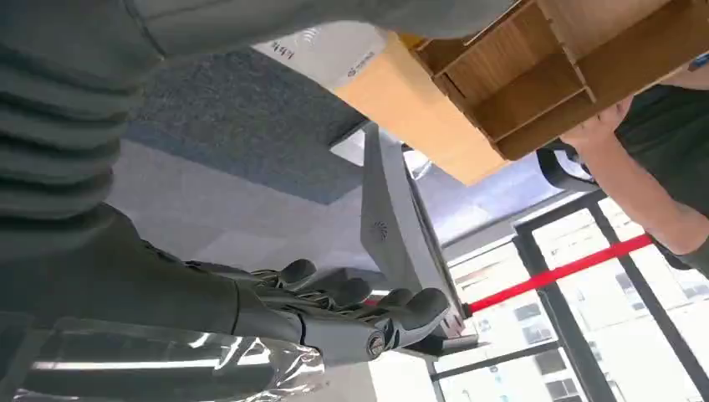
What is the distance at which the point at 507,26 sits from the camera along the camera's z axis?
0.34m
